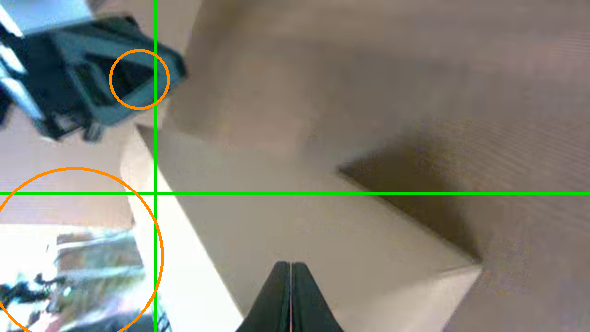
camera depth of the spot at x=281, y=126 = 47.2 centimetres
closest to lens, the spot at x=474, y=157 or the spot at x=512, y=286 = The spot at x=512, y=286
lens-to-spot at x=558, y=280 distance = 21.3 centimetres
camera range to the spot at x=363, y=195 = 31.5 centimetres
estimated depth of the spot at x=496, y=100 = 26.0 centimetres
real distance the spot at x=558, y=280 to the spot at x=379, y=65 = 26.3 centimetres
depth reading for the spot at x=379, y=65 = 35.7 centimetres
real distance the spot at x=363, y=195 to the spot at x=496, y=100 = 14.7 centimetres
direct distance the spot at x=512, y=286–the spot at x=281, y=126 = 34.3 centimetres
